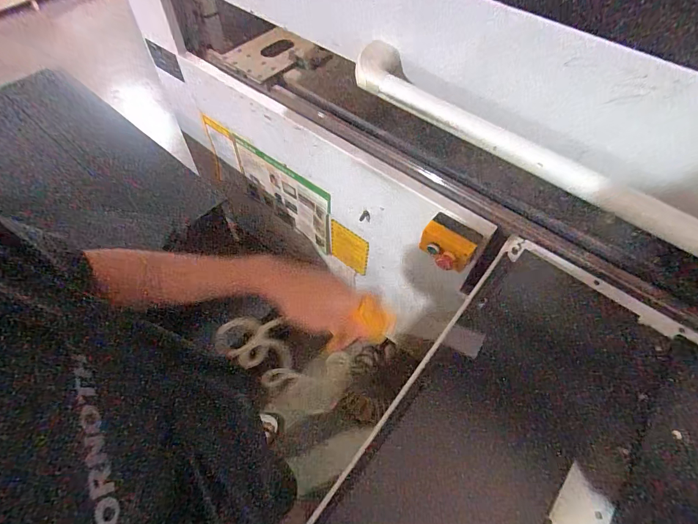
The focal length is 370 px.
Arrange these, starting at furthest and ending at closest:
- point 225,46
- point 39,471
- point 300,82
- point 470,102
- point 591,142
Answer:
point 225,46 > point 300,82 > point 39,471 > point 470,102 > point 591,142

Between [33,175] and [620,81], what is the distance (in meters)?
1.416

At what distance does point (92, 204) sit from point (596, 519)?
142.2cm

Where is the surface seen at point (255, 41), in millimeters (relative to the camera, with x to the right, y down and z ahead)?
(-259, -608, 1035)

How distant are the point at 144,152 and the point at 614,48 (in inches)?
49.43

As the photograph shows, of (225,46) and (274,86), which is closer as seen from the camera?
(274,86)

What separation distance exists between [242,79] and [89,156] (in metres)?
0.591

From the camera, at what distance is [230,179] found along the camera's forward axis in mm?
1359

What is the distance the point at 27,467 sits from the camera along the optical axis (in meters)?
0.655

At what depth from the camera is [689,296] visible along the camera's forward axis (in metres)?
0.693

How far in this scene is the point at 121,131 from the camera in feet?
3.950

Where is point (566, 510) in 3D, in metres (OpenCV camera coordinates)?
(0.292, 0.333, 0.502)

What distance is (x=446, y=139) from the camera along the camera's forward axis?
33.27 inches

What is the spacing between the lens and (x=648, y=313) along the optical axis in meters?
0.651

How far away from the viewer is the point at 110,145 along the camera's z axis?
120.1cm

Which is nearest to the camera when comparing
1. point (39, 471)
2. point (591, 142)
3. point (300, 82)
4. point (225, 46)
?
point (591, 142)

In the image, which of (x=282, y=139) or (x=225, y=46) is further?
(x=225, y=46)

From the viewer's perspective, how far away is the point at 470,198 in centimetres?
83.5

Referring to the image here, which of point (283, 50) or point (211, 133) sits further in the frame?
point (211, 133)

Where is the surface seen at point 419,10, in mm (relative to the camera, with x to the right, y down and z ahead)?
(96, -340, 507)

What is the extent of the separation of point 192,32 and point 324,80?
1.454ft

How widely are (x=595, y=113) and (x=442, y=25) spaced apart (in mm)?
228

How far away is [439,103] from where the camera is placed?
49.8cm
